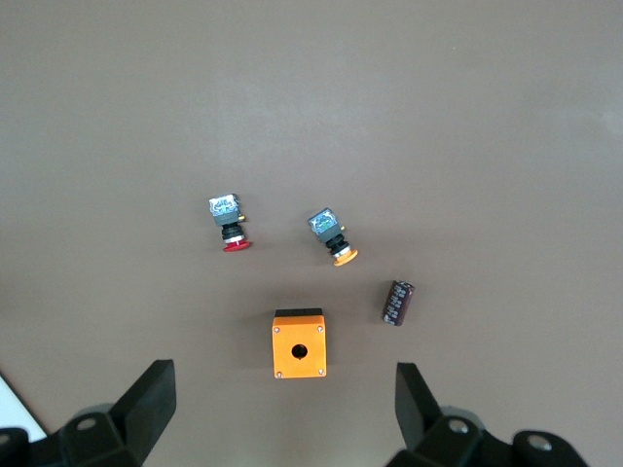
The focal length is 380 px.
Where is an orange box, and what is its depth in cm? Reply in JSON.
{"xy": [299, 330], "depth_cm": 51.3}
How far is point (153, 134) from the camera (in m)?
0.520
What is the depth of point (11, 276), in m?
0.549
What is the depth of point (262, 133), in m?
0.525
